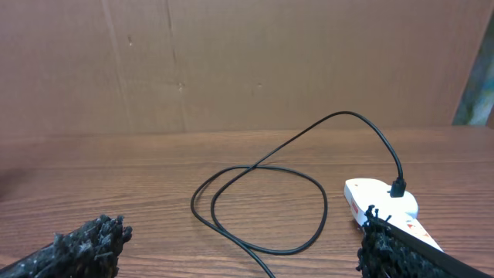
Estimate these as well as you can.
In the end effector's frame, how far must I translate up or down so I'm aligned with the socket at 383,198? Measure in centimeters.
Down: 11.7 cm.
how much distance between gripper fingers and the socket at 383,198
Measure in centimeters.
26.1 cm.
